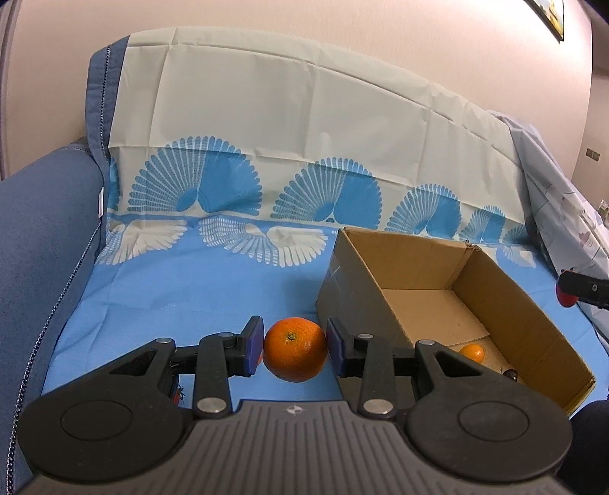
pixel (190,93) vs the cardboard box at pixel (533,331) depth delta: 14.5 centimetres
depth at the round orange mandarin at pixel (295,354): 12.7 centimetres
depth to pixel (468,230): 78.7 centimetres
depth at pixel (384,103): 57.3 centimetres
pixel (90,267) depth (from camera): 37.9 centimetres
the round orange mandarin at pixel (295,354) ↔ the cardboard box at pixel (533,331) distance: 40.4 centimetres
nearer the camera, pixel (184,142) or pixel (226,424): pixel (226,424)
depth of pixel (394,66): 56.0 centimetres
